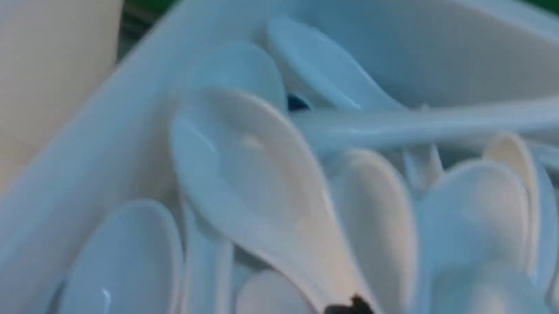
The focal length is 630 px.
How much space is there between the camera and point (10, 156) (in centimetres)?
28.0

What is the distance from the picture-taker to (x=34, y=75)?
30.5cm

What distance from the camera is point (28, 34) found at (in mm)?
317

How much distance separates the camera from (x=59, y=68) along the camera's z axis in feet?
1.015

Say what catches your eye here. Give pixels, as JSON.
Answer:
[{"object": "spoon", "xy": [251, 182]}]
